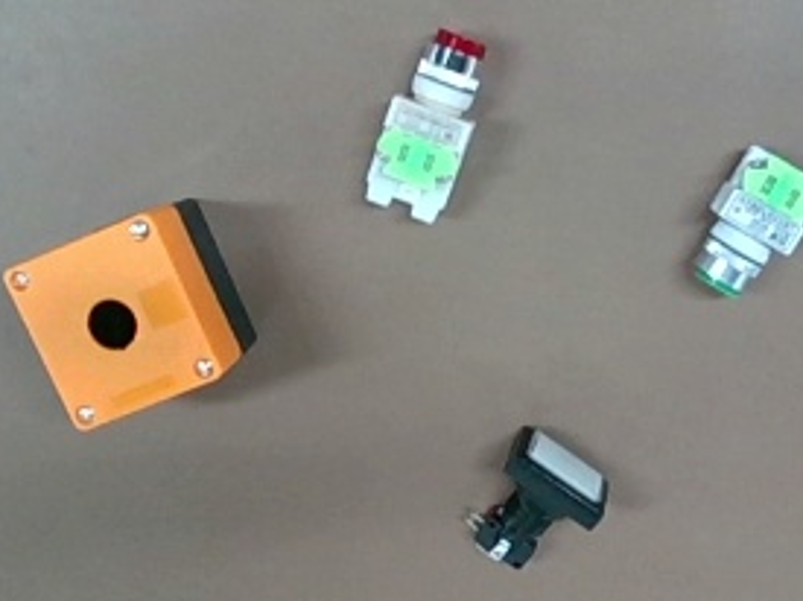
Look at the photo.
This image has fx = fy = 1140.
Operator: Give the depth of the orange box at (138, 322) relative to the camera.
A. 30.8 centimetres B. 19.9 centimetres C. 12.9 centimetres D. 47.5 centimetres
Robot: D
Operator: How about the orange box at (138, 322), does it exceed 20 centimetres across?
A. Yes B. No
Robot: B
